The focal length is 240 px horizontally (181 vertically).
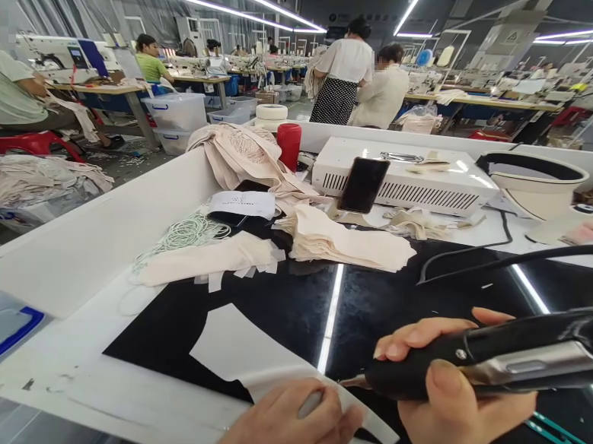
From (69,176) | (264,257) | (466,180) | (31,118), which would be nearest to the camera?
(264,257)

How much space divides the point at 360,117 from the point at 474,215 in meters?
2.168

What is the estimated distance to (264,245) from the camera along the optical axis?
1.334 feet

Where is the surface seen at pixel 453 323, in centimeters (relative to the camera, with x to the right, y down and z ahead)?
(11.1, 9.7, 17.1)

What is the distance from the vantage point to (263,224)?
0.493m

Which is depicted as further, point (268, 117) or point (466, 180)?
point (268, 117)

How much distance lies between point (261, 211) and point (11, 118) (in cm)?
222.4

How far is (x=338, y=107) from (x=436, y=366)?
2.471 metres

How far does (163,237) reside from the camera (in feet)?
1.406

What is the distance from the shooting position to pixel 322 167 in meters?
0.567

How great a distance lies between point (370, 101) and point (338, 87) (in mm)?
433

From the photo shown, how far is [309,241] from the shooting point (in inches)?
15.06

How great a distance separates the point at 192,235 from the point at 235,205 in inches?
4.56

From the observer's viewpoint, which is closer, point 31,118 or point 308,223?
point 308,223

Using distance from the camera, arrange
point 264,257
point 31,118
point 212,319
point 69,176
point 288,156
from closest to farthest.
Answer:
1. point 212,319
2. point 264,257
3. point 288,156
4. point 69,176
5. point 31,118

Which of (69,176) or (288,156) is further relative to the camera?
(69,176)

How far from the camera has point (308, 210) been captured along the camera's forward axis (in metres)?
0.443

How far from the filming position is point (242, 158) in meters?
0.513

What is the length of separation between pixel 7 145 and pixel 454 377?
245.5 centimetres

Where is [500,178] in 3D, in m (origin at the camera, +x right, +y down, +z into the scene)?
(0.467, -0.133, 0.582)

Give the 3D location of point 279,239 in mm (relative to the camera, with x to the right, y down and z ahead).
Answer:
(-38, 51, 500)

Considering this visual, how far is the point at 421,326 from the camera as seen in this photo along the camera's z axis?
0.561 feet

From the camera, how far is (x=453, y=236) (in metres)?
0.522
